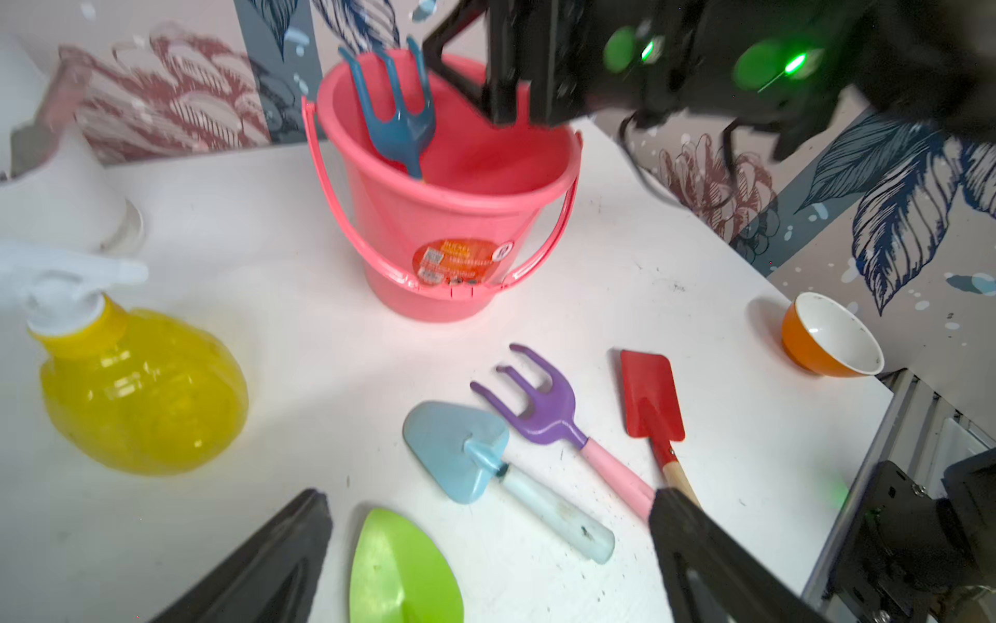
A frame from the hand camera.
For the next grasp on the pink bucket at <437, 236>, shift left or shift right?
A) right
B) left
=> B) left
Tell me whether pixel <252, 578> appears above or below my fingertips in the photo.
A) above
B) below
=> B) below
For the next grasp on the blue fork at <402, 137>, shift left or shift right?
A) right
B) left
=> B) left
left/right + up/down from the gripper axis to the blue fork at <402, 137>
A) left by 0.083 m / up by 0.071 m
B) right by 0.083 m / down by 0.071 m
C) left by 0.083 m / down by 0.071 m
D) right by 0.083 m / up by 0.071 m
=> A) left by 0.083 m / up by 0.071 m
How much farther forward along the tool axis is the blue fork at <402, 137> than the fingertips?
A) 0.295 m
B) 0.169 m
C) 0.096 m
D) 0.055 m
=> A) 0.295 m
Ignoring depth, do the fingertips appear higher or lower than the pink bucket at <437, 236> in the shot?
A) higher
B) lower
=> B) lower
